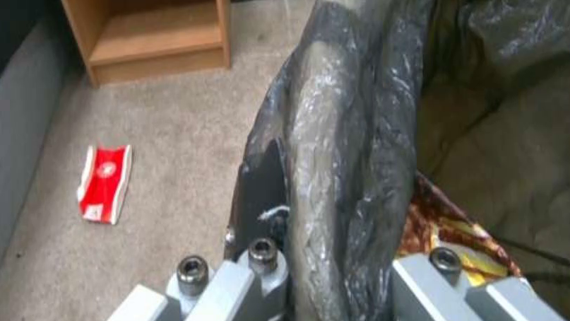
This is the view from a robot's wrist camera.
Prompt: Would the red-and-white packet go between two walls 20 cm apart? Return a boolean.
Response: True

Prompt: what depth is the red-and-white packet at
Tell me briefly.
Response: Roughly 73.2 cm.

